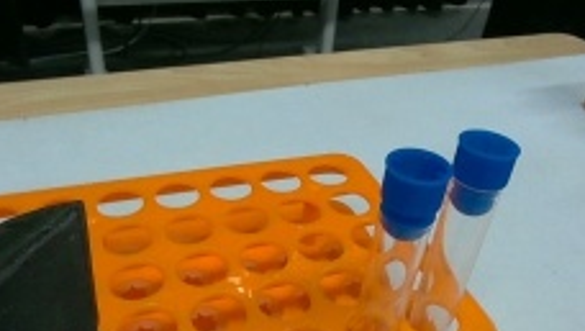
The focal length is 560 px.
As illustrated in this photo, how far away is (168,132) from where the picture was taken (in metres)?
0.363

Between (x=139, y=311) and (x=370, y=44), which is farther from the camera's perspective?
(x=370, y=44)

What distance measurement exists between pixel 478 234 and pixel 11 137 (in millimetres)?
293

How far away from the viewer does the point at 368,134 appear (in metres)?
0.383

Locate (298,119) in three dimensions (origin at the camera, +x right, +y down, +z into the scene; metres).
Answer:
(0.005, -0.032, 0.393)

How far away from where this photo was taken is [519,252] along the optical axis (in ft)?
0.953

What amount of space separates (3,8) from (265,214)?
1512 millimetres

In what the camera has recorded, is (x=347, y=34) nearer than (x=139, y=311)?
No

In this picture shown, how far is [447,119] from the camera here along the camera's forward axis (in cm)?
41.2

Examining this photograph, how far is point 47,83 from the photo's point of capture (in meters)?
0.446

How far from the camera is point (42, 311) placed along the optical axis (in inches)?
2.92

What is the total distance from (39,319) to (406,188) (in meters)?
0.085

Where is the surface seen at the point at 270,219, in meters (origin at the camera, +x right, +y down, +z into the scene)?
(-0.009, 0.022, 0.223)

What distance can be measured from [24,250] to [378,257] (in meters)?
0.100

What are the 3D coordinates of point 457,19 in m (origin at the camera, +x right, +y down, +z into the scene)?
(0.763, -0.670, 2.583)

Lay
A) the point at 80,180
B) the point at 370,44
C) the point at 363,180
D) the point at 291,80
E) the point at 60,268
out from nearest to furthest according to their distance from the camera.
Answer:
the point at 60,268
the point at 363,180
the point at 80,180
the point at 291,80
the point at 370,44

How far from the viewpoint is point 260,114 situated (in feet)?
1.289

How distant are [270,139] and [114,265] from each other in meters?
0.185

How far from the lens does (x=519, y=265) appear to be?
0.283m

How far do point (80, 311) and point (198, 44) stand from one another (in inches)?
80.31

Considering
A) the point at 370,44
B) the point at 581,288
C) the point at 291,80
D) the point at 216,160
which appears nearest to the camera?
the point at 581,288

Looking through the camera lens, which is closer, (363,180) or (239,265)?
(239,265)

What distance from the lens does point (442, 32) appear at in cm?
243.9
